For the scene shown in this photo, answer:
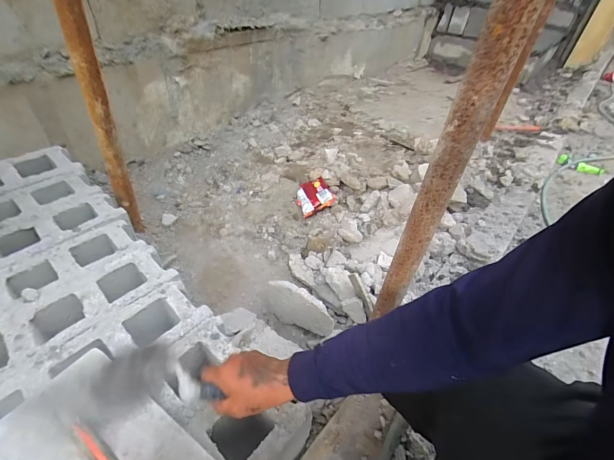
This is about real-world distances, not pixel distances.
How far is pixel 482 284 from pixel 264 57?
4.570 feet

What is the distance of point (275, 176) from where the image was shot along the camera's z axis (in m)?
1.196

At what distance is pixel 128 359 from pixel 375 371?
0.293 meters

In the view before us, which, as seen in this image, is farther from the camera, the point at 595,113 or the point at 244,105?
the point at 595,113

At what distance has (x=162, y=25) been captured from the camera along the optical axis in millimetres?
1040

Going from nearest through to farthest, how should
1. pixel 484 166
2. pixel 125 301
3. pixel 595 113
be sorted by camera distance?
pixel 125 301
pixel 484 166
pixel 595 113

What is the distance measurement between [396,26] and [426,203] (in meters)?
2.314

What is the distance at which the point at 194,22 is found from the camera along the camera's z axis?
3.629 feet

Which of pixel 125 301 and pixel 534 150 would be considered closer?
pixel 125 301

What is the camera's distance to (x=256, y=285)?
0.852 metres

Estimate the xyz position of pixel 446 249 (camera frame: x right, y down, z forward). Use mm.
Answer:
(405, 58, 908)

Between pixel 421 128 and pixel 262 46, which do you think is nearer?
pixel 262 46

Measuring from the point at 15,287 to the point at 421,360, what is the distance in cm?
72.3

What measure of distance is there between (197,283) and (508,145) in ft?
5.305

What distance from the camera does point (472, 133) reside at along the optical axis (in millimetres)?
397

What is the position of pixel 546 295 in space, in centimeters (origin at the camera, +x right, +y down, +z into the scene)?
(20.1, 5.5, 26.3)

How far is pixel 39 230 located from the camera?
67.9cm

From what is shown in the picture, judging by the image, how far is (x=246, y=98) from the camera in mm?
1378

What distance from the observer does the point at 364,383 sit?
36.3 centimetres

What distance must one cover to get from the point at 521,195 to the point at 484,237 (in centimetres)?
34.3

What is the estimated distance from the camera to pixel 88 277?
0.611 m

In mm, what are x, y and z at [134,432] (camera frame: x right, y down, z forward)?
(-231, 272, 420)

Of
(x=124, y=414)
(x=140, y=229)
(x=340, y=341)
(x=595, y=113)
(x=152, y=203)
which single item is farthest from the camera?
(x=595, y=113)
